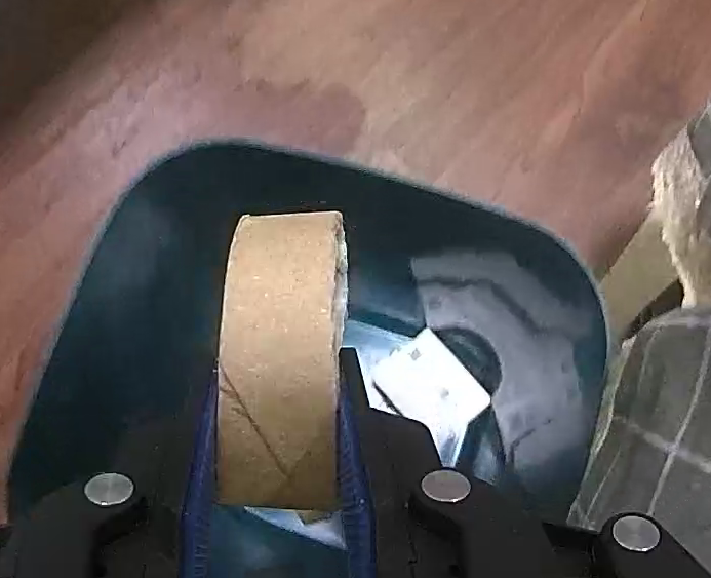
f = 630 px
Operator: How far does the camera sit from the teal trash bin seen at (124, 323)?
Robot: It's 11.9 in away.
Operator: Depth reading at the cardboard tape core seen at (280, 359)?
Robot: Close to 4.1 in.
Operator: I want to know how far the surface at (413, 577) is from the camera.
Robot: The depth is 2.7 in.
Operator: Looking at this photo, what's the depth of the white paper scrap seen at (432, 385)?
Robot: Estimated at 18.6 in.
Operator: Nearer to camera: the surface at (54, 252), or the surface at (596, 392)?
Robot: Going with the surface at (596, 392).
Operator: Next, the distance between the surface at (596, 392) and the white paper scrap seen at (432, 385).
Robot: roughly 9.4 in
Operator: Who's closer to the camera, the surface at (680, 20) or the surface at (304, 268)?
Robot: It looks like the surface at (304, 268) is nearer.
